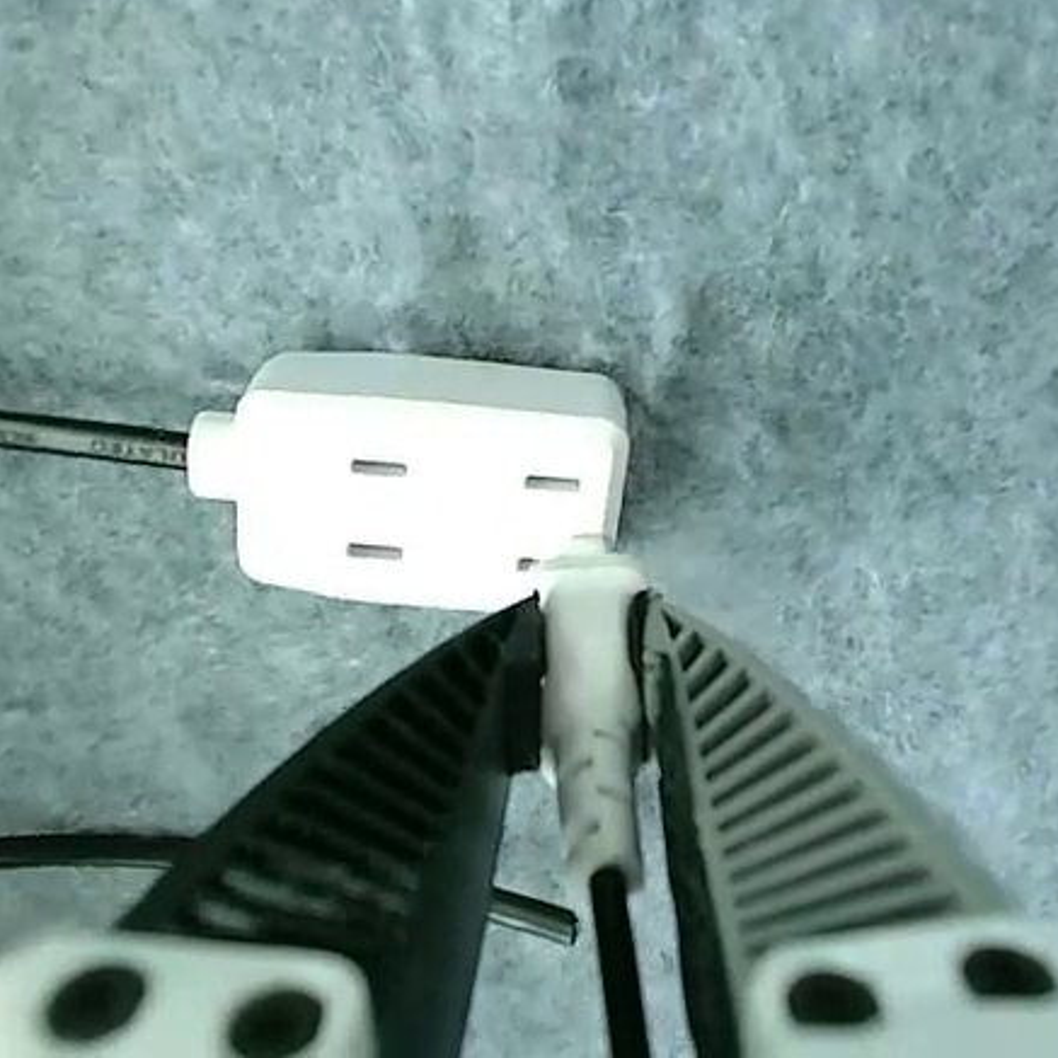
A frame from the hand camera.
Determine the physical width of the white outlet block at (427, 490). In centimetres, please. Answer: 3.4 cm
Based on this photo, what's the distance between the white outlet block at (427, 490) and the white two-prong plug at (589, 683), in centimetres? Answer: 3.5 cm
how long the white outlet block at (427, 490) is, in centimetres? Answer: 6.0 cm
